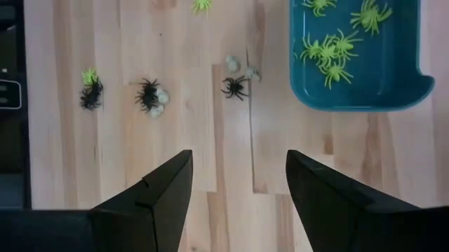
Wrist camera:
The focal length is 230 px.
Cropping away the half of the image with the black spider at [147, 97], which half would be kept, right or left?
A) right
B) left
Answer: A)
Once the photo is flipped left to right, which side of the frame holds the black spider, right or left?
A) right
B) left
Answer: A)
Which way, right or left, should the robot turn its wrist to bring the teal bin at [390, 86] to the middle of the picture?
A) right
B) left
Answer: A)
